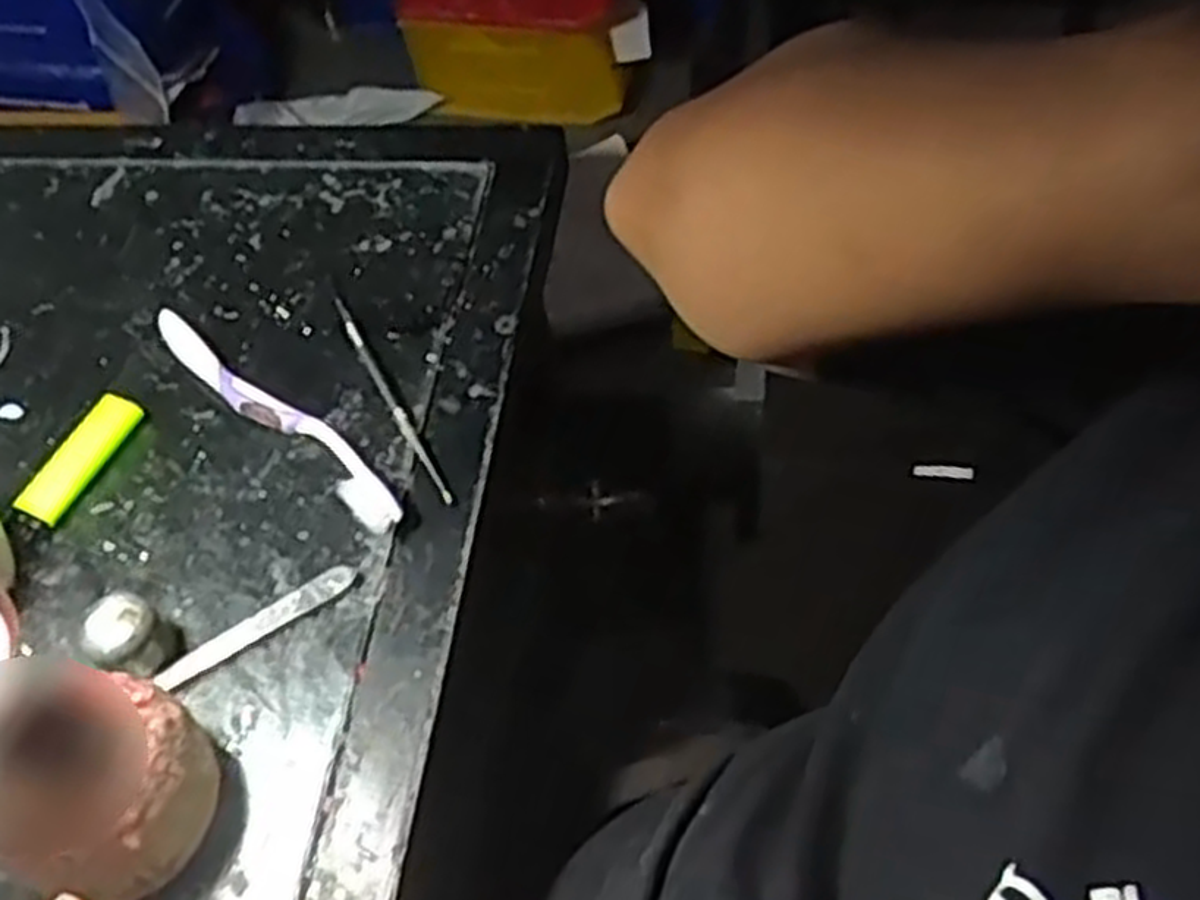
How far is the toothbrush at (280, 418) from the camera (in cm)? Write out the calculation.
Edge pixels: (159, 310), (399, 522)
Actual size across the view ≈ 15.0 cm
Size in the image = √((399 − 159)² + (522 − 310)²) = 320 px
Focal length ≈ 1110 px
Distance from the camera = focal length × actual size / size in the image = 1110 × 15.0 / 320 = 52.0 cm
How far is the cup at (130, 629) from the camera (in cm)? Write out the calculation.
Edge pixels: (90, 606), (162, 667)
Actual size across the view ≈ 3.8 cm
Size in the image = √((162 − 90)² + (667 − 606)²) = 94 px
Distance from the camera = focal length × actual size / size in the image = 1110 × 3.8 / 94 = 44.9 cm
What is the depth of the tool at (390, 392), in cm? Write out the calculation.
Edge pixels: (333, 296), (451, 505)
Actual size across the view ≈ 11.4 cm
Size in the image = √((451 − 333)² + (505 − 296)²) = 240 px
Distance from the camera = focal length × actual size / size in the image = 1110 × 11.4 / 240 = 52.7 cm
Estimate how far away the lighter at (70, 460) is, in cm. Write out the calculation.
Edge pixels: (128, 399), (30, 517)
Actual size across the view ≈ 7.1 cm
Size in the image = √((128 − 30)² + (517 − 399)²) = 153 px
Distance from the camera = focal length × actual size / size in the image = 1110 × 7.1 / 153 = 51.5 cm
